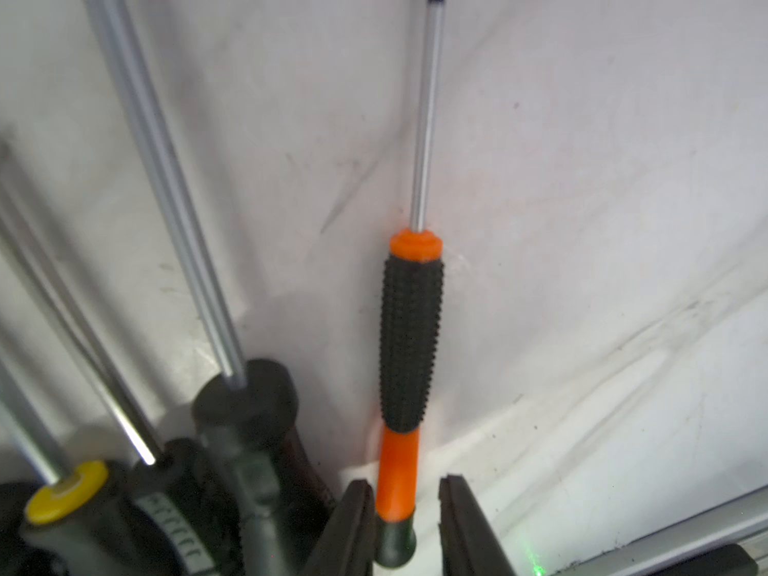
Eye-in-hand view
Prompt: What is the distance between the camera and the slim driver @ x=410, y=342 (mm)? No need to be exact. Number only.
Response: 76

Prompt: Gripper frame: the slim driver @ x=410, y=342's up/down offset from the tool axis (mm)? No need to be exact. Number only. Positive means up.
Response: 47

